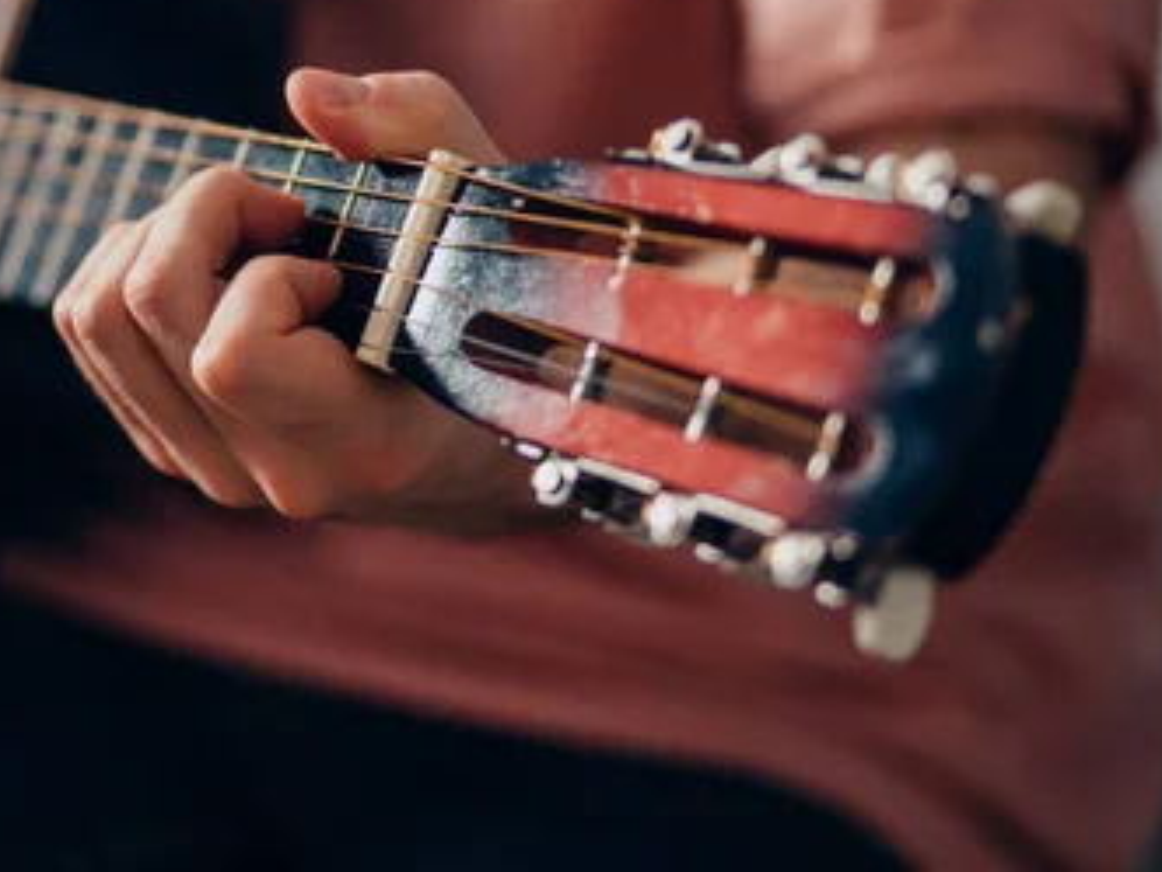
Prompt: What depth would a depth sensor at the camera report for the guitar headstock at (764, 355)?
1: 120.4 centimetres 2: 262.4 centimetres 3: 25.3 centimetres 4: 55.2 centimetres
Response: 4

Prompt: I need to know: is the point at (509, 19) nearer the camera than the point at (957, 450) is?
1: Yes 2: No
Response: 2

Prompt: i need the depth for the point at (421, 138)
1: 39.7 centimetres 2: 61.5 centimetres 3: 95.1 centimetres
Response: 2

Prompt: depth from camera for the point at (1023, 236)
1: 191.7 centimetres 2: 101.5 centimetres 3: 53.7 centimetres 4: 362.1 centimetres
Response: 3

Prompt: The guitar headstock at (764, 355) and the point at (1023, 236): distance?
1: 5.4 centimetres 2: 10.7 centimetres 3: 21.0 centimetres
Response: 1

